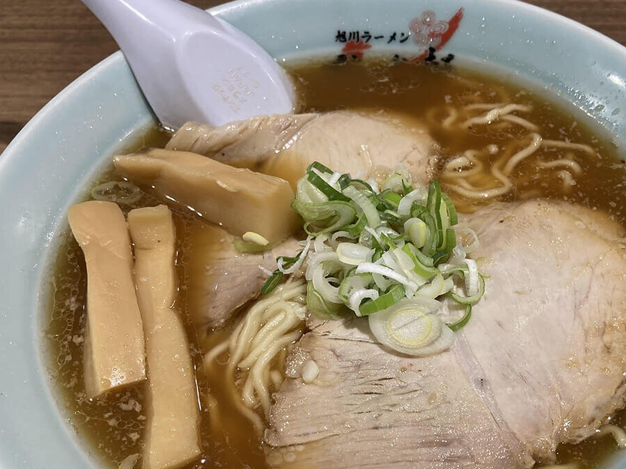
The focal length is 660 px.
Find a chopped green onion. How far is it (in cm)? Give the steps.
Position in the image: (385, 257)
Endpoints: (297, 194), (468, 318)
Apparent size = sqrt((468 - 297)**2 + (318 - 194)**2) = 211 px
Real size ~ 5.2 cm
Depth = focal length * real size / apparent size = 660 * 5.2 / 211 = 16.3 cm
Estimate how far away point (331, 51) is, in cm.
22.6
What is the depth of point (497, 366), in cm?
15.5
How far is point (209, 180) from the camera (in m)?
0.178
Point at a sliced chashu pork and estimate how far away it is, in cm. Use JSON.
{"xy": [471, 388], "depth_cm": 15.2}
